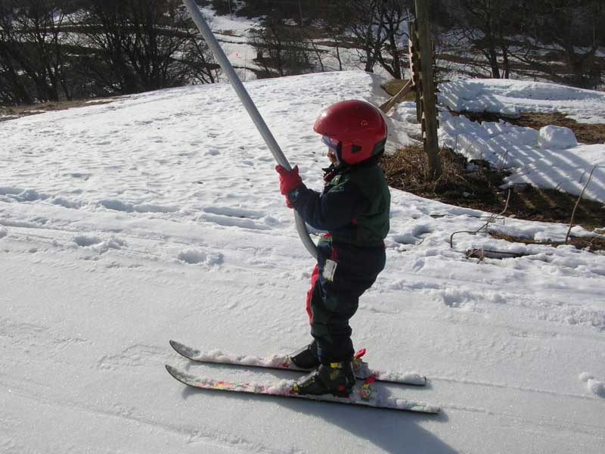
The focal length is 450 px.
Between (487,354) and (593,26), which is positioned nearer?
(487,354)

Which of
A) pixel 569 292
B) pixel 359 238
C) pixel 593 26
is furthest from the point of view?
pixel 593 26

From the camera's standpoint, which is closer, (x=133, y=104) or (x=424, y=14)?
(x=424, y=14)

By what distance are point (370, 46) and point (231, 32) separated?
16837 mm

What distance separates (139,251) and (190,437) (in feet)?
6.66

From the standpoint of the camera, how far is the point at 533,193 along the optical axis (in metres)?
5.69

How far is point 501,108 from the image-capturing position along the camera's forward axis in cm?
894

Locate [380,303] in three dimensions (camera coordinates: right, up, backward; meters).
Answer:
(0.55, -0.54, -3.16)

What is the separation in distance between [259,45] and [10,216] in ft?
89.1

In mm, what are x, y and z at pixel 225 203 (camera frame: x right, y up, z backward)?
(-854, 265, -4980)

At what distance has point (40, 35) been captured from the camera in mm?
25391

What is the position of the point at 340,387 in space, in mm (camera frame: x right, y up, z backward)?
(196, -821, -2299)

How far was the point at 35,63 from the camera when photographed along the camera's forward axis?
25.5 m

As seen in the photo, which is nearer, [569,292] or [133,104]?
[569,292]

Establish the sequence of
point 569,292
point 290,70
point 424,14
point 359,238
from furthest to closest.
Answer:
point 290,70
point 424,14
point 569,292
point 359,238

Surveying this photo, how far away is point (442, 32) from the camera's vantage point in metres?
29.6

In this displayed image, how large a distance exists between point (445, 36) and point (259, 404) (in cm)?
3174

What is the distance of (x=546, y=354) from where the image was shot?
267cm

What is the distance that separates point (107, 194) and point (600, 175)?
5.89 metres

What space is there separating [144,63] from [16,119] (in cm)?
1684

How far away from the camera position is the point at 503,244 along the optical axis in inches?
161

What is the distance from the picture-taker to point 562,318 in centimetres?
297

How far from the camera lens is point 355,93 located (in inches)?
429
